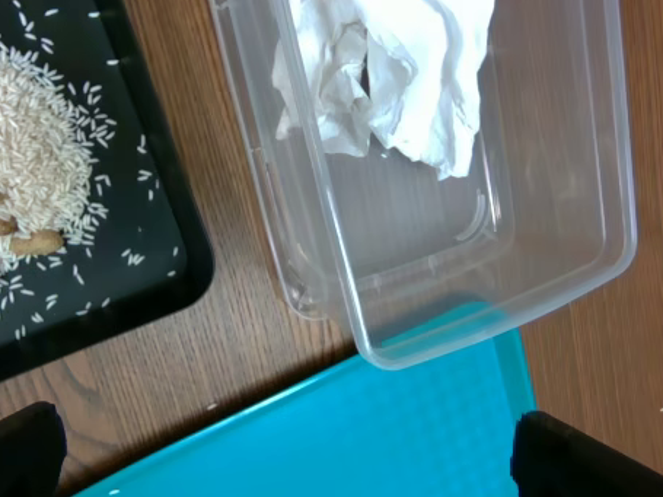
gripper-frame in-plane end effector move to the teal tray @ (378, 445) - 6.6 cm to the right, 20.7 cm down
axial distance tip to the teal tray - 18.8 cm
